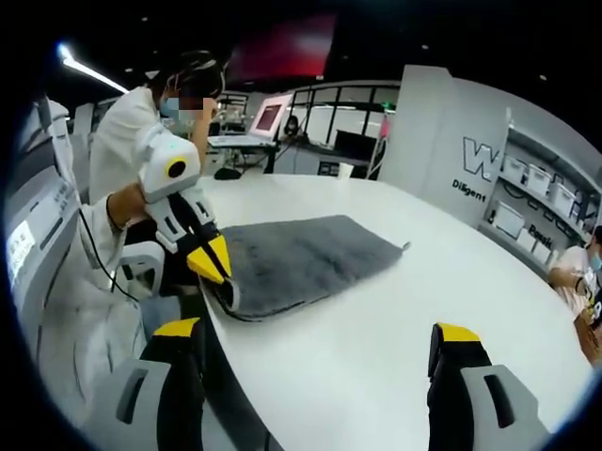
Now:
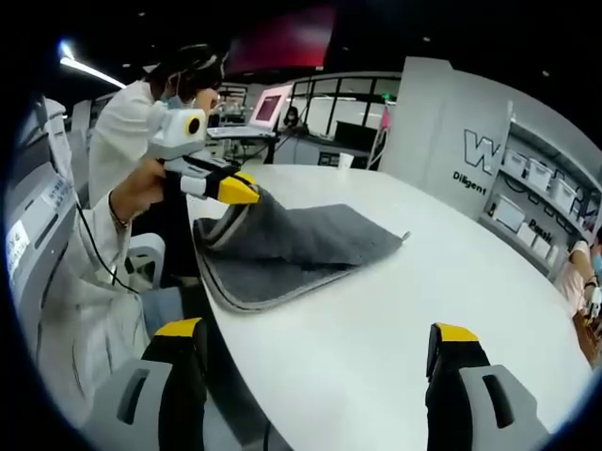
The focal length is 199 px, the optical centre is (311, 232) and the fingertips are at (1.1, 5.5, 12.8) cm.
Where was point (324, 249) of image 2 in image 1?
[325, 260]
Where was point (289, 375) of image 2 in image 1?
[289, 385]
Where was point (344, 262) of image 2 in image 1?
[344, 274]
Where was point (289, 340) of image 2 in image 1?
[289, 351]
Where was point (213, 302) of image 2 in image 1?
[212, 312]
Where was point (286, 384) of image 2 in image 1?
[286, 395]
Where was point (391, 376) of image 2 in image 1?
[392, 384]
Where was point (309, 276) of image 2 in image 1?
[310, 287]
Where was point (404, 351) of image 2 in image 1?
[405, 360]
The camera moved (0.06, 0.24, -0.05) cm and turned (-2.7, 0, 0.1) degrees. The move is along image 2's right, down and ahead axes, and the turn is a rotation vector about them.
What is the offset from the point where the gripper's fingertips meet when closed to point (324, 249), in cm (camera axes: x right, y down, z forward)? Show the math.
Same point in image 1: (325, 260)
Lens distortion: small
Corrected for the turn = (325, 260) rotated by (2.7, 0, -0.1) degrees = (325, 250)
Parallax in x = 325 - 324 = 1 px, too small to triangulate
Estimated depth ~ 31.9 cm
Right of the camera = (x - centre x) * depth / focal length = (324 - 311) * 31.9 / 199 = 2.1 cm
Down from the camera = (y - centre y) * depth / focal length = (249 - 232) * 31.9 / 199 = 2.7 cm
From the fingertips = (right, down, depth) - fingertips = (2.1, 2.7, 31.9) - (1.1, 5.5, 12.8) = (1.0, -2.8, 19.1) cm
Between the fingers? no
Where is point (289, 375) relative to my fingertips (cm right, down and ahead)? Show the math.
Same point in image 1: (289, 385)
Lens distortion: too large to triangulate
Estimated depth ~ 14.4 cm
Right of the camera ~ -2.0 cm
Down from the camera ~ 12.8 cm
From the fingertips = (right, down, depth) - fingertips = (-2.0, 12.8, 14.4) - (1.1, 5.5, 12.8) = (-3.1, 7.3, 1.6) cm
Between the fingers? no
